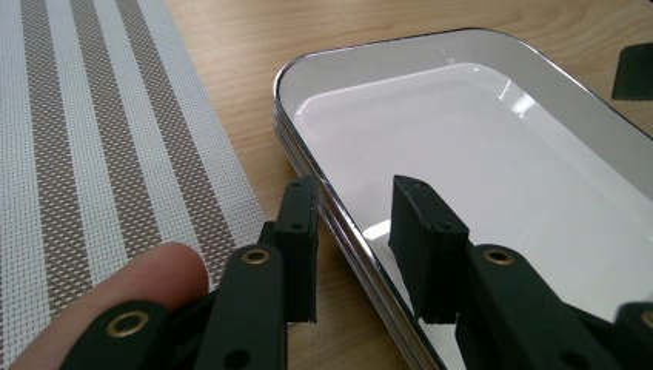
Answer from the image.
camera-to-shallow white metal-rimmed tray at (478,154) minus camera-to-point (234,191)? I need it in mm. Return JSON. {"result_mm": 27}
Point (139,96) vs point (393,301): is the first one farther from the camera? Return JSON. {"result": true}
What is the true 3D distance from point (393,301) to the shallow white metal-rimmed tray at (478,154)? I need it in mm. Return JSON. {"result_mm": 107}
